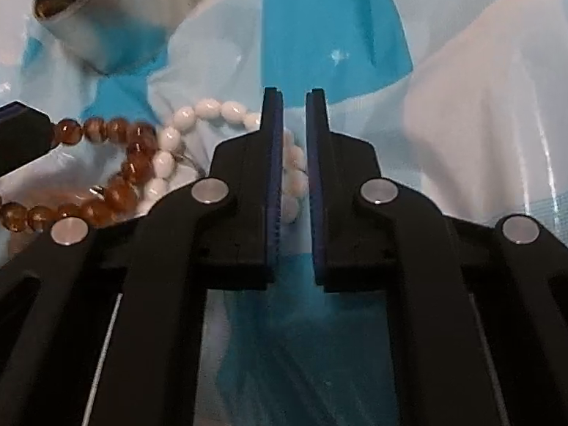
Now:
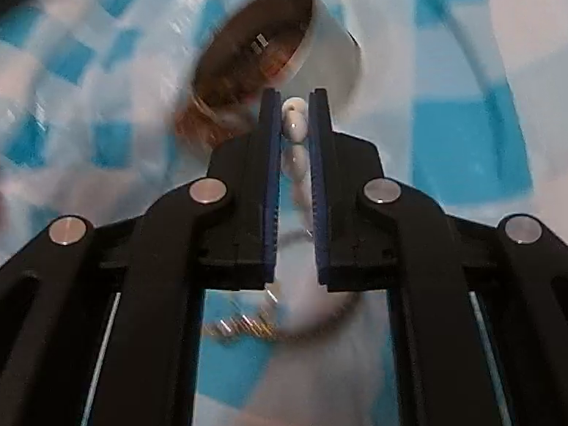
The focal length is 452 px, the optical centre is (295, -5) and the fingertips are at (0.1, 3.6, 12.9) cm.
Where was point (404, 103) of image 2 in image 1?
out of view
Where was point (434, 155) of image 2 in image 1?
[288, 39]
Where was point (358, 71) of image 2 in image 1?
out of view
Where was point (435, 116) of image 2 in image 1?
out of view
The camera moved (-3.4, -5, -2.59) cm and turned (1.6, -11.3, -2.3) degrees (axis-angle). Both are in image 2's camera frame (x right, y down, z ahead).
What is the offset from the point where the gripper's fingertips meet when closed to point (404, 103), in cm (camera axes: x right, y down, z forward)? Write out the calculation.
In image 1: out of view, so can't triangulate
Depth ≈ 21.7 cm
Right of the camera ≈ 5.4 cm
Down from the camera ≈ 5.4 cm
Offset = (right, down, depth) - fingertips = (5.4, 5.4, 21.7) - (0.1, 3.6, 12.9) = (5.3, 1.8, 8.8) cm
Between the fingers? no
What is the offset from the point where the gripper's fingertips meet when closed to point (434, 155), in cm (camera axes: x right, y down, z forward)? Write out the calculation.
In image 1: (288, 39)
Lens distortion: too large to triangulate
Depth ≈ 19.0 cm
Right of the camera ≈ 6.4 cm
Down from the camera ≈ 7.3 cm
Offset = (right, down, depth) - fingertips = (6.4, 7.3, 19.0) - (0.1, 3.6, 12.9) = (6.3, 3.7, 6.1) cm
Between the fingers? no
